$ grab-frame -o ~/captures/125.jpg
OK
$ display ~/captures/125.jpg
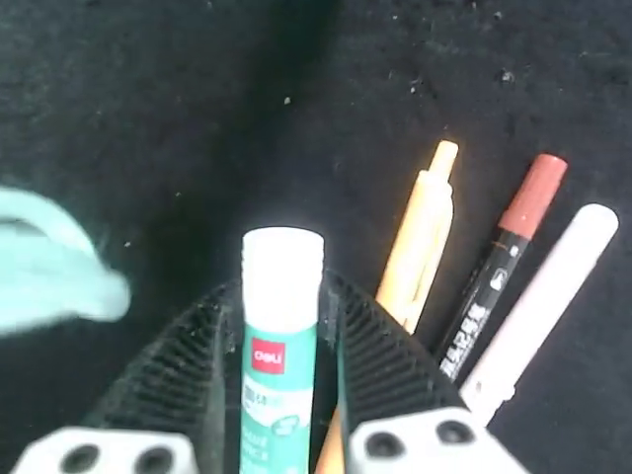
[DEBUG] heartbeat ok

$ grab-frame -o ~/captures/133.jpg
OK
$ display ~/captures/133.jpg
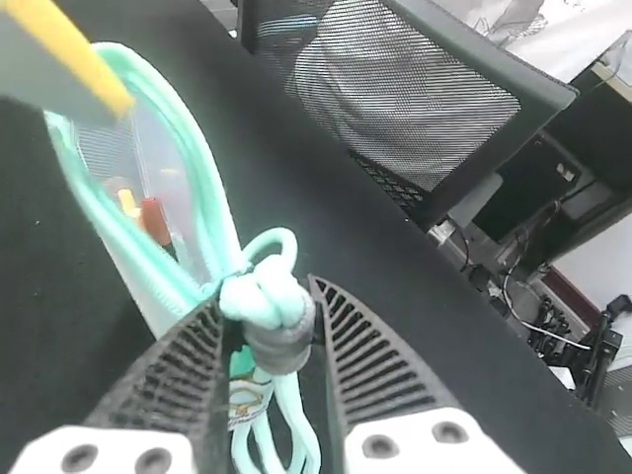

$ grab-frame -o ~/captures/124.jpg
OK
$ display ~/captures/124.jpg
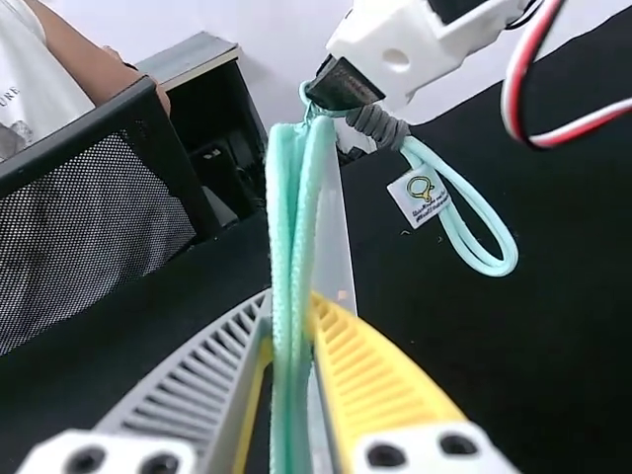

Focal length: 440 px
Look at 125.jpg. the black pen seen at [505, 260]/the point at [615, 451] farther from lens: The point at [615, 451].
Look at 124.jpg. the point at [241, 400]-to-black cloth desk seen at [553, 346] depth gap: 19.9 cm.
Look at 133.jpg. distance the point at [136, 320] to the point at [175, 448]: 25.5 cm.
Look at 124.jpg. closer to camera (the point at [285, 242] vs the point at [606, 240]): The point at [285, 242].
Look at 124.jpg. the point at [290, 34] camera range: 140.9 cm.
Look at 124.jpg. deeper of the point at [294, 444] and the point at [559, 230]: The point at [559, 230].
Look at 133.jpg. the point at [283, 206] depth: 40.6 cm.
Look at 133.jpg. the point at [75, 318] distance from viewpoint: 28.8 cm.
